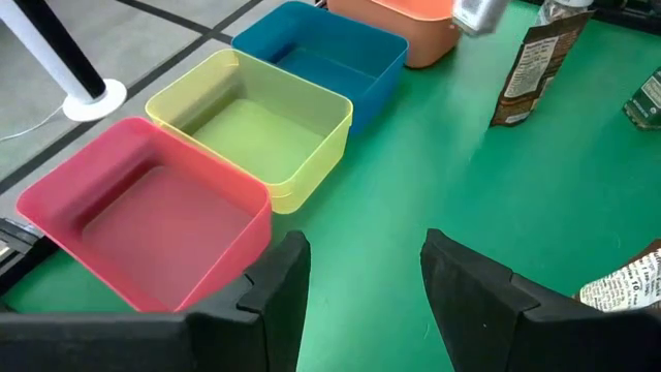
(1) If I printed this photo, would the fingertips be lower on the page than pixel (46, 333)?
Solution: no
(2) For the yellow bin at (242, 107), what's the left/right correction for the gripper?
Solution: 12.6 centimetres left
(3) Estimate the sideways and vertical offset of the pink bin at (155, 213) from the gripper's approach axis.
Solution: 19.2 centimetres left and 8.4 centimetres down
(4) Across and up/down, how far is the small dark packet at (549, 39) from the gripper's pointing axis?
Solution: 19.8 centimetres right and 8.2 centimetres up
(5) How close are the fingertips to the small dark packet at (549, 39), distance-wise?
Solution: 33.1 centimetres
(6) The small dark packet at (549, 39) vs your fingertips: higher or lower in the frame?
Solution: higher
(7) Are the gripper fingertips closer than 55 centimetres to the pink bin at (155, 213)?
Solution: yes
